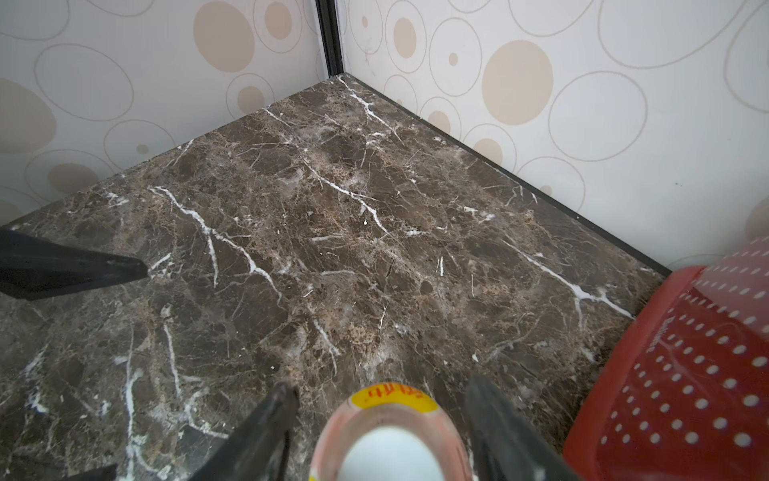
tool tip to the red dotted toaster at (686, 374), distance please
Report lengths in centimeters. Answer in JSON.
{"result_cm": 21.6}
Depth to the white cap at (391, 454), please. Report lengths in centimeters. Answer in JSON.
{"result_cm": 7.1}
